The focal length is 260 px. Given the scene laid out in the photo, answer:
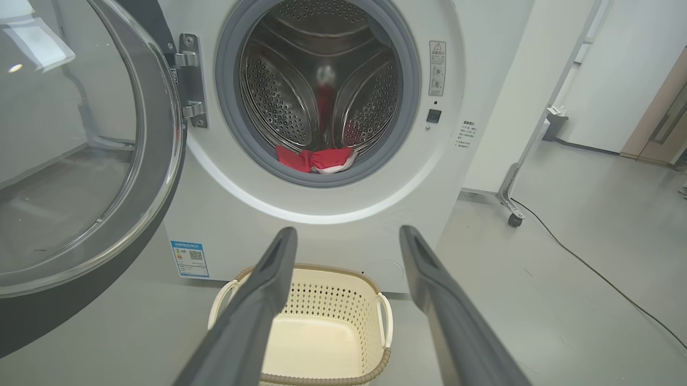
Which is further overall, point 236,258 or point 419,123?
point 236,258

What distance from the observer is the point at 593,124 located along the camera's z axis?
2558mm

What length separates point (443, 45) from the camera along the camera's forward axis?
37.8 centimetres

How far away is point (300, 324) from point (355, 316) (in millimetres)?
116

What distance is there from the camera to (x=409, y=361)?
52.7 cm

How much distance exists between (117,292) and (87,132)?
1.534ft

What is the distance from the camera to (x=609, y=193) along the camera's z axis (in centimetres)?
166.1

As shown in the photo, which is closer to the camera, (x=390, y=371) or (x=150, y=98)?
(x=150, y=98)

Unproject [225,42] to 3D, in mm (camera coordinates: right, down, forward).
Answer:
(-167, -216, 369)

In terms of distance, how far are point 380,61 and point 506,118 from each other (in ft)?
2.125

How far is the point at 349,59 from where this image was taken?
0.640m

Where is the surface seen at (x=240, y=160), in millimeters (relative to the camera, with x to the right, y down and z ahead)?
(-178, -56, 462)

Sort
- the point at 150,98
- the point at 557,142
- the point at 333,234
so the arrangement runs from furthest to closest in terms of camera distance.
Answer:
the point at 557,142
the point at 333,234
the point at 150,98

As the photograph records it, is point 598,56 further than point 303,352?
Yes

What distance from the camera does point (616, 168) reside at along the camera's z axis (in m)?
2.252

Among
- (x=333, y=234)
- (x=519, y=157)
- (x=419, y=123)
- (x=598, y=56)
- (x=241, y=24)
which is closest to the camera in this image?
(x=241, y=24)

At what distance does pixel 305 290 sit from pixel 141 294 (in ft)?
1.177

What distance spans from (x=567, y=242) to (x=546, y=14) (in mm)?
861

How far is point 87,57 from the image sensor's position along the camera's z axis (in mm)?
225

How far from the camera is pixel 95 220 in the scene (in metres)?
0.277

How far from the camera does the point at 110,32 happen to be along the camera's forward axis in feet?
0.754

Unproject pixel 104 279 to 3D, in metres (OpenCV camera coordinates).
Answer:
(-0.278, 0.101, 0.299)

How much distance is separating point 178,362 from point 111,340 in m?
0.141
